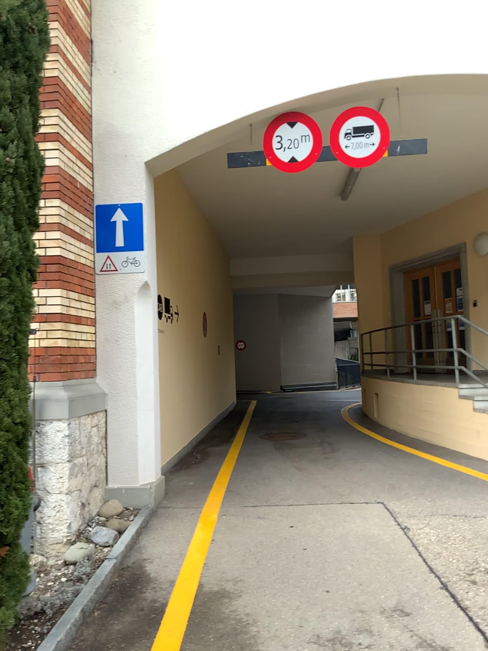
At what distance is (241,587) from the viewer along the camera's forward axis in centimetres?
346

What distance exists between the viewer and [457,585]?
133 inches

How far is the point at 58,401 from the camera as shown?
436 centimetres

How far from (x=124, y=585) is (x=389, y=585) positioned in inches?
67.7

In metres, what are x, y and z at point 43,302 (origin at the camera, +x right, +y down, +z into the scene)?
(-1.66, -0.13, 4.48)

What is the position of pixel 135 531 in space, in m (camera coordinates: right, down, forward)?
(-0.89, 1.75, 4.43)

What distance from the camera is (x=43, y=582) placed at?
3479 millimetres

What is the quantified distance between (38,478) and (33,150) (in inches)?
104

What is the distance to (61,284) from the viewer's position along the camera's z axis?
15.1 feet

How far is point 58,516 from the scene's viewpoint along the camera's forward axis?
14.2 feet

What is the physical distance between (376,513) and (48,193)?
12.8ft

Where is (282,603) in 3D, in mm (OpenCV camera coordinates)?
(236, 1715, 3252)

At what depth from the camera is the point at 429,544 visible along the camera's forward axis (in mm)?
3996

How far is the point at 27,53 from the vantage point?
274 cm

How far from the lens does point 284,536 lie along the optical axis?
4.23 metres
